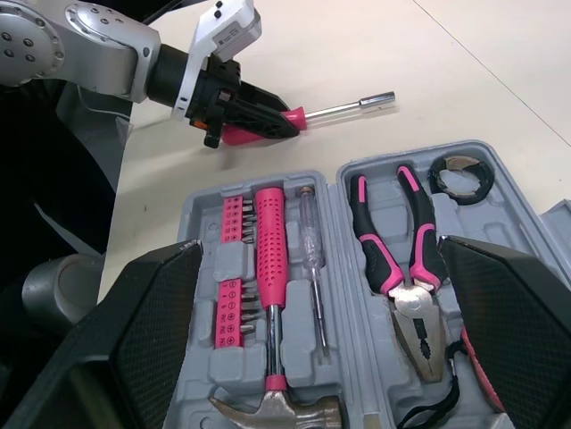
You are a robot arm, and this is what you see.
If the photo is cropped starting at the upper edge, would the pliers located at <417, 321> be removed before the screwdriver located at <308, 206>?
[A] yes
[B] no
B
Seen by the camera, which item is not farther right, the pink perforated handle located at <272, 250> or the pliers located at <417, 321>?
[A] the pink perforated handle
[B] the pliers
A
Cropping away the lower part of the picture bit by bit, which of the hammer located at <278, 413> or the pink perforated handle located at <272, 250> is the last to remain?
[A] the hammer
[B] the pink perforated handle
B
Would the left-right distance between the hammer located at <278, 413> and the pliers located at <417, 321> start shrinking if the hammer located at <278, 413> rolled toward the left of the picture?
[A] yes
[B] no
B
